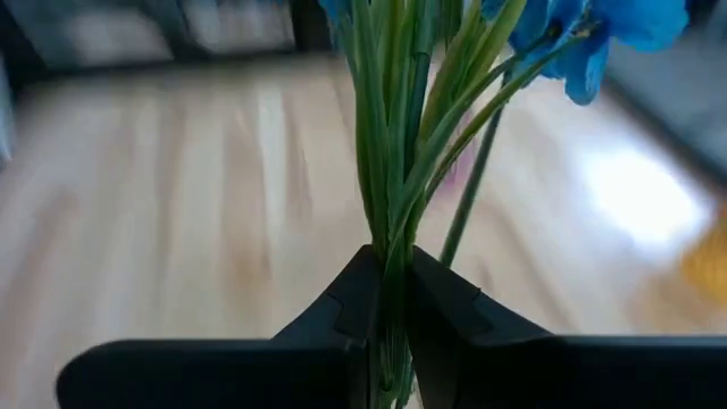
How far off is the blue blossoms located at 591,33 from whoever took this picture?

10.9 centimeters

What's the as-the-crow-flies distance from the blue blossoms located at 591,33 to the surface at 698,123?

41.0 centimeters

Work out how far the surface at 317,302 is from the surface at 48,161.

42.2 centimeters

